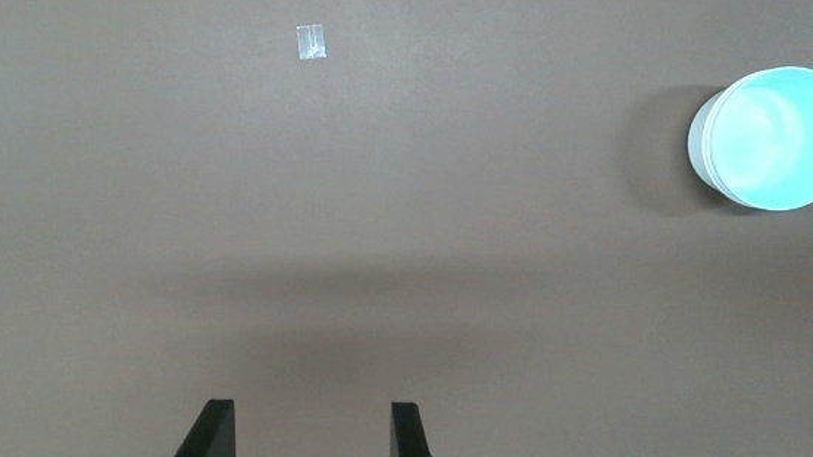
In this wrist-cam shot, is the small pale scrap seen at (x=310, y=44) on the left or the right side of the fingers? Left
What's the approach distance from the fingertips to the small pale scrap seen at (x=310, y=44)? 0.378 m
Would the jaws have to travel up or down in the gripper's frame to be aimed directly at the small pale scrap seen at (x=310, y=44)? Up
